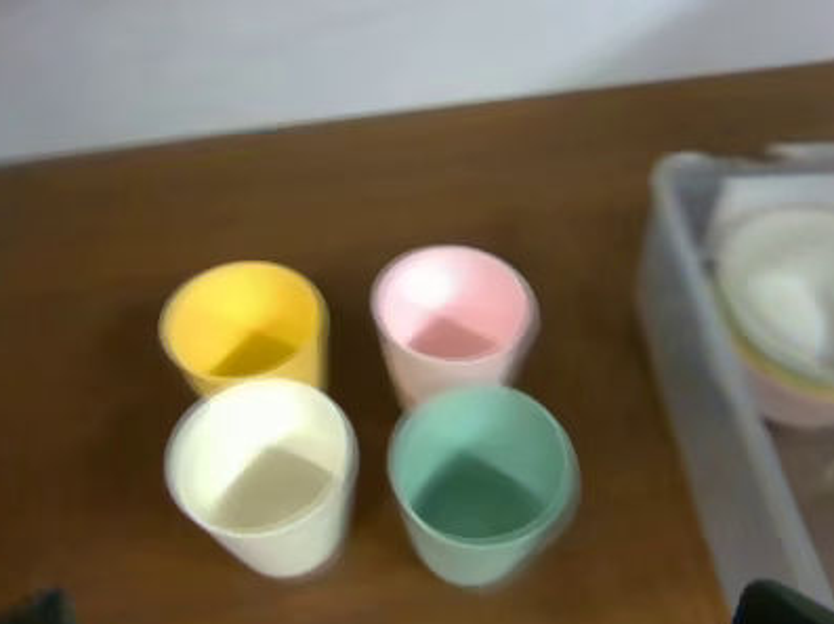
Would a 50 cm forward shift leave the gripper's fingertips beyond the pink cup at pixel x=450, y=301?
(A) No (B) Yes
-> B
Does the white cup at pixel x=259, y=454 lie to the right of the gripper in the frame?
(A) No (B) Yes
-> A
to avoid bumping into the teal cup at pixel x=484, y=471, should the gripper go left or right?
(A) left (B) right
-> A
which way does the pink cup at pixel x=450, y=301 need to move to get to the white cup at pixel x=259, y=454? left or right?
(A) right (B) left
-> B
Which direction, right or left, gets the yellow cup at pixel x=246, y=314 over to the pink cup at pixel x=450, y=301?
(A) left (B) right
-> B
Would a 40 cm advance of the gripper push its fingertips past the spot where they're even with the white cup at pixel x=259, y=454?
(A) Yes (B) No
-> A
